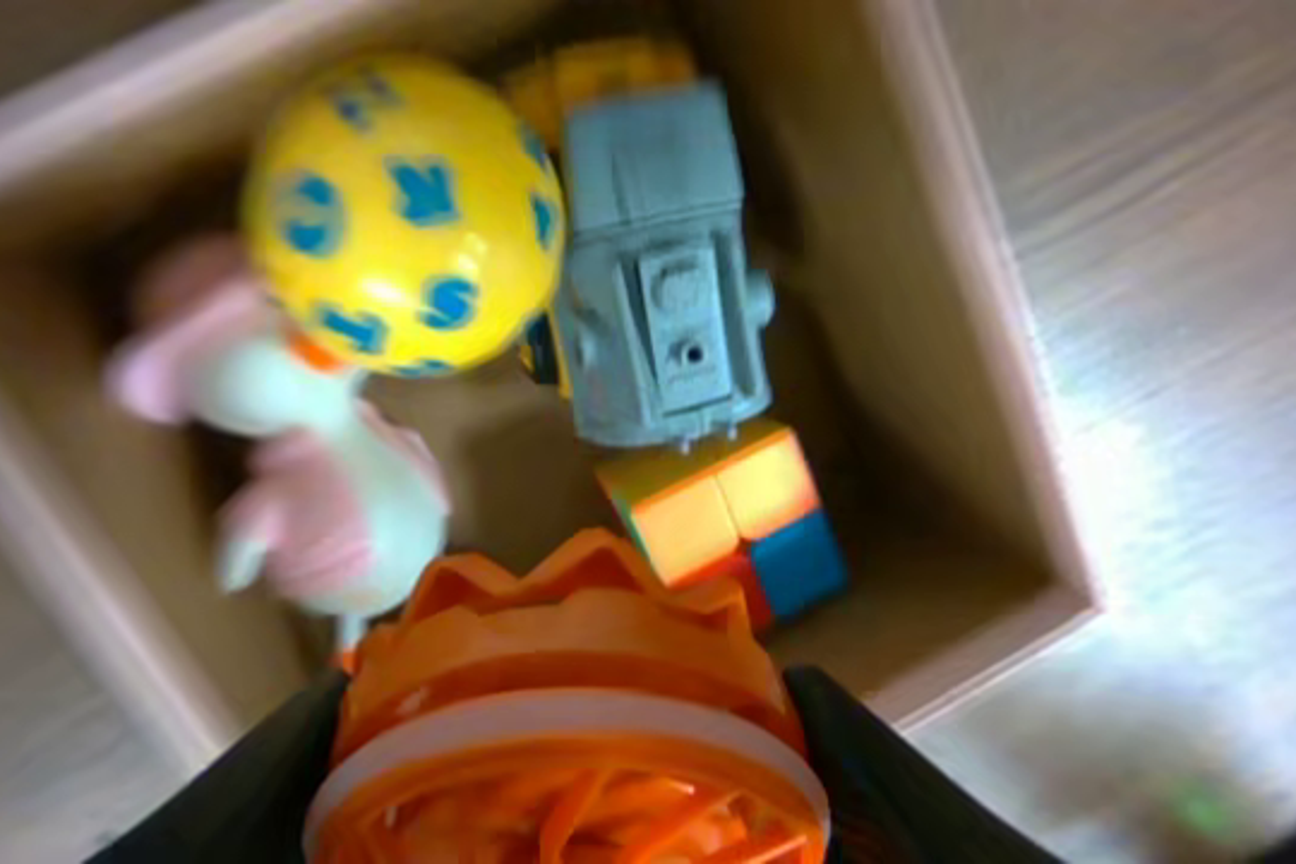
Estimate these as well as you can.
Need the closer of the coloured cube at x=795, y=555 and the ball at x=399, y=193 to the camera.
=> the ball
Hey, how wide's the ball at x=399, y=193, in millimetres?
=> 62 mm
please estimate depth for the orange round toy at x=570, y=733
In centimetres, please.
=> 6.9 cm
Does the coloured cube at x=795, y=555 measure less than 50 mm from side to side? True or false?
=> true
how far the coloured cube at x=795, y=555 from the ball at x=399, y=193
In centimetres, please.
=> 14.4 cm
